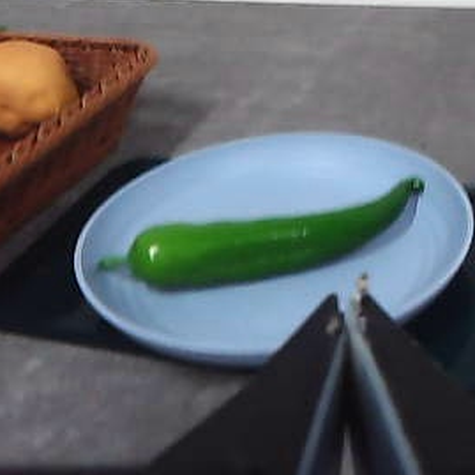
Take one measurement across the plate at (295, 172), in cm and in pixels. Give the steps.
True span ≈ 19.3 cm
Edges: (87, 299), (462, 186)
Span in the image = √((462 − 87)² + (299 − 186)²) = 392 px
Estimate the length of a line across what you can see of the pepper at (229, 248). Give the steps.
True span ≈ 13.8 cm
Edges: (130, 267), (397, 216)
Span in the image = √((397 − 130)² + (267 − 216)²) = 272 px
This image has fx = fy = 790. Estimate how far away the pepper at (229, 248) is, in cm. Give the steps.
Depth = focal length × true span ÷ span in the image = 790 × 13.8 ÷ 272 = 40.1 cm
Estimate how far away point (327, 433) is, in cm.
10.2
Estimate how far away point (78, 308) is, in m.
0.393
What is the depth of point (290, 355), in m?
0.105
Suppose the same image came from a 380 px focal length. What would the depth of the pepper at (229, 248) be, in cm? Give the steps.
Depth = focal length × true span ÷ span in the image = 380 × 13.8 ÷ 272 = 19.3 cm
